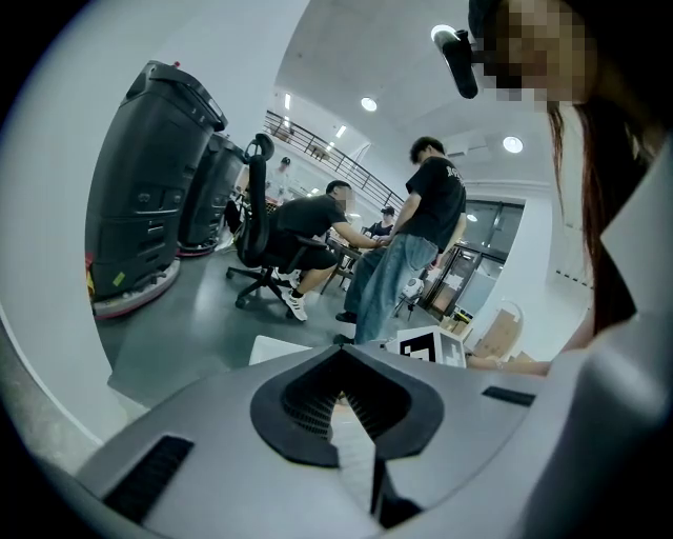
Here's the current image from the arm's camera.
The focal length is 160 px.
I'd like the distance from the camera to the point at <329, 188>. 122 cm
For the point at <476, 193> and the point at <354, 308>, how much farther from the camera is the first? 267 cm
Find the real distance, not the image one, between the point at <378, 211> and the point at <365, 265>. 550 cm
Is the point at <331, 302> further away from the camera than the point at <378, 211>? no
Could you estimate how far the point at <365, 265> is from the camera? 123 cm
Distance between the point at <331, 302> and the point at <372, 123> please 641 cm
